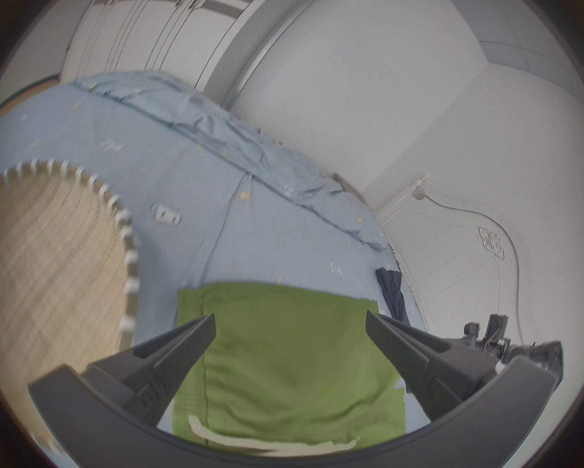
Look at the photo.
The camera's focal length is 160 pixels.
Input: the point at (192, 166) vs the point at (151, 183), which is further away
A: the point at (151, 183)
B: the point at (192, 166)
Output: B
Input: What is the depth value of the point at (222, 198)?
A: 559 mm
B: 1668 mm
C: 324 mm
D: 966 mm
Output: C
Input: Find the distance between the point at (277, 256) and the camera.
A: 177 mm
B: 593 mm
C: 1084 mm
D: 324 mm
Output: D
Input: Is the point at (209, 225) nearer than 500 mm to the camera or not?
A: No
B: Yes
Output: B
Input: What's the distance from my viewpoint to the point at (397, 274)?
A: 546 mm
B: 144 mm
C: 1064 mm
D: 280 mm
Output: A
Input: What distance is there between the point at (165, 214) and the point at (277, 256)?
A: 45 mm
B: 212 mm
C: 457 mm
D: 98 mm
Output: B
